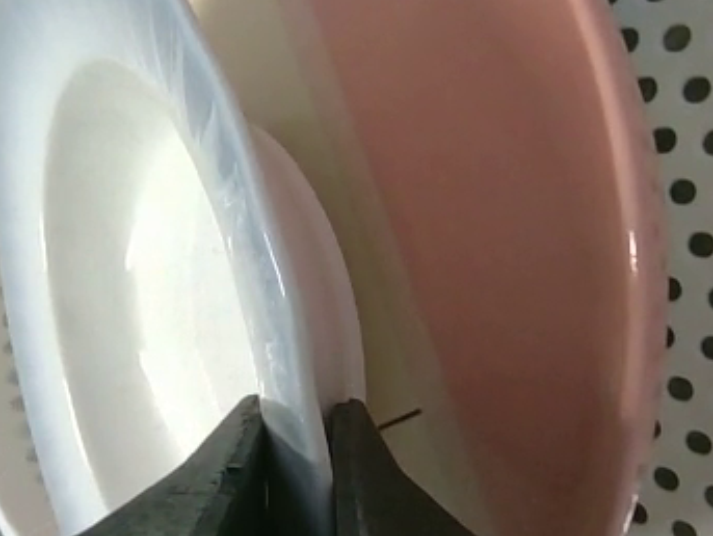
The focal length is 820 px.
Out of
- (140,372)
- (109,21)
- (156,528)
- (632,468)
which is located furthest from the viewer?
(140,372)

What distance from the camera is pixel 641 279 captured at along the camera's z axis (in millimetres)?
110

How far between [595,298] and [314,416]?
4.4 centimetres

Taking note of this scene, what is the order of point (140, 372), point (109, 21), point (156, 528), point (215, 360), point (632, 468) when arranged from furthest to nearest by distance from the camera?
1. point (140, 372)
2. point (215, 360)
3. point (109, 21)
4. point (632, 468)
5. point (156, 528)

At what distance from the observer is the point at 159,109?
182 millimetres

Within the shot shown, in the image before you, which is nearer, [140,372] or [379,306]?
[379,306]

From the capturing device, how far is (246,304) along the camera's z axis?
0.412ft

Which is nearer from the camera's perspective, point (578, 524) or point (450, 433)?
point (578, 524)

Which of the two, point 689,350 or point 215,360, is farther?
point 215,360

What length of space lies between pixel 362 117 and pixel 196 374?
3.63 inches

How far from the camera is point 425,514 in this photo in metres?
0.09

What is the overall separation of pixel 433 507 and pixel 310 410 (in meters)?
0.03

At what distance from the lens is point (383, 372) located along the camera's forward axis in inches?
6.40

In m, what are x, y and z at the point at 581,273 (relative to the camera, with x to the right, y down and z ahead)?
(0.033, 0.001, 0.122)

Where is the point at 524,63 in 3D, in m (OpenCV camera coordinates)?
(0.026, -0.031, 0.128)

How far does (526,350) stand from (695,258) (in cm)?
6.5

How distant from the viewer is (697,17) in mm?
175

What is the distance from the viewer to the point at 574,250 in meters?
0.12

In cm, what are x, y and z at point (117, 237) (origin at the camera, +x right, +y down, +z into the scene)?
(-6.7, -0.8, 22.8)

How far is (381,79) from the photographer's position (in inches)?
6.23

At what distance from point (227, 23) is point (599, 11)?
111 millimetres

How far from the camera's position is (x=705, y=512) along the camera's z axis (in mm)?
178

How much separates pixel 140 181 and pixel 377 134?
81 mm
